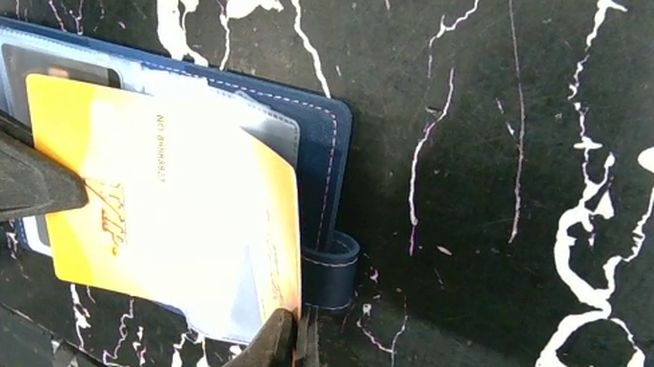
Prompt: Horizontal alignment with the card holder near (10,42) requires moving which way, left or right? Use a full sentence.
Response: Relative to my fingers, the card holder near (10,42) is on my left.

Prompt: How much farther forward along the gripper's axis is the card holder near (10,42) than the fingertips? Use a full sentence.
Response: The card holder near (10,42) lies ahead of the gripper tips, along the gripper axis, by 0.100 meters.

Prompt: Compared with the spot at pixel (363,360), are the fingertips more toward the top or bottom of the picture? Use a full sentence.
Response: The fingertips are closer to the top edge than the spot at pixel (363,360).

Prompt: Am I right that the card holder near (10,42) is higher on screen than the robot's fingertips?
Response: Yes.

